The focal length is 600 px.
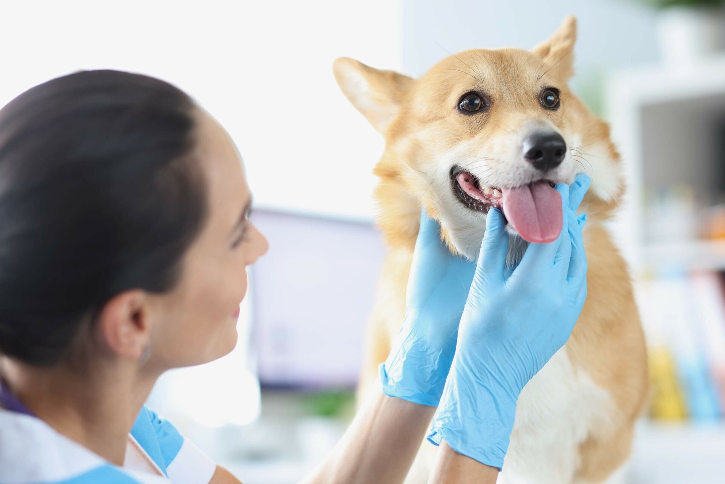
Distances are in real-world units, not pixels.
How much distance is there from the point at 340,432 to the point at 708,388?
1301 millimetres

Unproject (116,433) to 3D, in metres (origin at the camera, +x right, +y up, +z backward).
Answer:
(-0.28, -0.22, -0.68)

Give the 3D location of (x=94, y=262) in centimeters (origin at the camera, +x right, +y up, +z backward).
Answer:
(-25, -2, -56)

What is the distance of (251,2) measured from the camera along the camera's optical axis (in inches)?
104

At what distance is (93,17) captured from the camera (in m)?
2.23

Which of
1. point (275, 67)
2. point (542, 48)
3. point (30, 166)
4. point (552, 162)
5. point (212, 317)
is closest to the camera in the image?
point (30, 166)

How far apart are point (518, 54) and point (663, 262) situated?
149 centimetres

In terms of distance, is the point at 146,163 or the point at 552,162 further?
the point at 552,162

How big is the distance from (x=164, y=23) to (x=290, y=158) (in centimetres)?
74

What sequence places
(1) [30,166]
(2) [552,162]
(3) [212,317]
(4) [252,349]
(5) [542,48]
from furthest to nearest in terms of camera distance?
(4) [252,349]
(5) [542,48]
(2) [552,162]
(3) [212,317]
(1) [30,166]

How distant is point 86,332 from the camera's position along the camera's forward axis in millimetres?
594

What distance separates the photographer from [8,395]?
61 cm

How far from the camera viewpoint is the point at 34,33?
2.09 metres

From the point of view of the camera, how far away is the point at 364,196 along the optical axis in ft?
9.23

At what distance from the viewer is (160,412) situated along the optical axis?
2172 mm

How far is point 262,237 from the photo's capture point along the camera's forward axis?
0.76 metres

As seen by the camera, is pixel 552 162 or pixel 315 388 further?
pixel 315 388

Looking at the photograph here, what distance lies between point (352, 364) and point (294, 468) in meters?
0.51

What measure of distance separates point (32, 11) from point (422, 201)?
1812 mm

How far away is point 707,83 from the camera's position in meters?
2.12

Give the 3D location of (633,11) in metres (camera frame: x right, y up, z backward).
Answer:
(1.19, 1.01, -2.63)

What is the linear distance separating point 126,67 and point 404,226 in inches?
67.0
